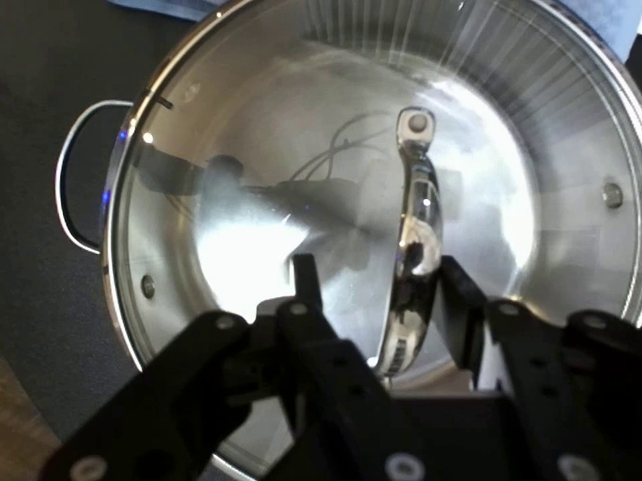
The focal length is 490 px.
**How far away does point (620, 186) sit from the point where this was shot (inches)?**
9.7

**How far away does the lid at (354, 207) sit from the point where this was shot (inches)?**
12.9

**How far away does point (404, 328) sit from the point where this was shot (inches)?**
7.0

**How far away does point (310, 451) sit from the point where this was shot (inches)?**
3.3

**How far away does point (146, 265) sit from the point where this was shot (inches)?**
10.2

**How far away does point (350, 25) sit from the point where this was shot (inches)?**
10.8

